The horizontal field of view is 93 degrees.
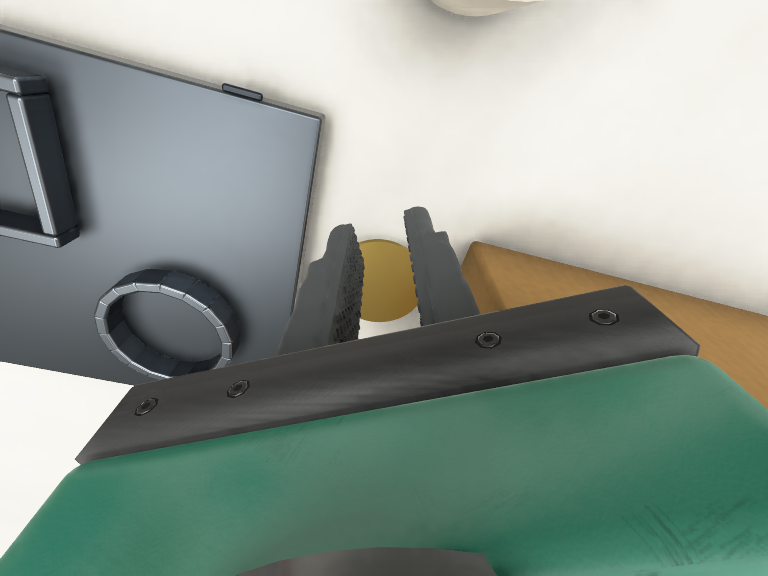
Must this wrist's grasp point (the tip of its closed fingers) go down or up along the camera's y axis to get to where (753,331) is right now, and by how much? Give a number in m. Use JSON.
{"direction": "down", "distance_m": 0.052}

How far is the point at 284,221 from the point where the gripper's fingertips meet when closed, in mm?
71

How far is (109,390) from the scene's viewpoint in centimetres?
32.7

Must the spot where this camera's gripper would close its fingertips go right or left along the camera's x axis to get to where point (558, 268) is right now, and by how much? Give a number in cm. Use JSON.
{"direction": "right", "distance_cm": 11.2}

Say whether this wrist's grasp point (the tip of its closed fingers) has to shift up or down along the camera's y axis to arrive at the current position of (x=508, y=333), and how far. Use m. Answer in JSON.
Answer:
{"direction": "down", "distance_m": 0.033}

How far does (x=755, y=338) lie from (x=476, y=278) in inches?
6.92

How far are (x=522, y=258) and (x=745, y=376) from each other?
12.1cm

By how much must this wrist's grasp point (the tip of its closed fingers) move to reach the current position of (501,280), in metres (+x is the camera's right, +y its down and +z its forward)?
(0.064, 0.021, 0.014)

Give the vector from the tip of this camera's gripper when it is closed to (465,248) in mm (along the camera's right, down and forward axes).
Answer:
(54, -1, 59)

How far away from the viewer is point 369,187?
0.223 metres

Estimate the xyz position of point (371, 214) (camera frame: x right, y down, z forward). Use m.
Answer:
(-0.008, -0.047, 0.232)

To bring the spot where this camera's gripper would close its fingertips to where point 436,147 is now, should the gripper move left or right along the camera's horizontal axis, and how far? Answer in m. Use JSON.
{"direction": "right", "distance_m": 0.030}

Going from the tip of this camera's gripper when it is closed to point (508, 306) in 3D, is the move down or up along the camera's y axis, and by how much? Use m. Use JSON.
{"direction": "down", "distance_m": 0.034}

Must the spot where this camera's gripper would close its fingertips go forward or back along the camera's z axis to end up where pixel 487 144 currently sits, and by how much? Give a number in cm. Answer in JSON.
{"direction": "forward", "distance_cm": 2.4}

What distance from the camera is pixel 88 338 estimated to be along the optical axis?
0.274 meters

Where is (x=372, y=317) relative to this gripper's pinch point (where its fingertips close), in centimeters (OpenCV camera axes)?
(-0.8, 4.7, 8.7)

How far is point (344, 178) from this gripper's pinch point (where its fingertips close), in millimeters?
59

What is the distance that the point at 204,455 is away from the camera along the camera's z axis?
0.060 meters

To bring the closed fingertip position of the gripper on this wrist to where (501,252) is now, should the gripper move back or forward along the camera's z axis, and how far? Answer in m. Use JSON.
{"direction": "forward", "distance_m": 0.047}

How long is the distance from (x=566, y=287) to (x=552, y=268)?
22mm
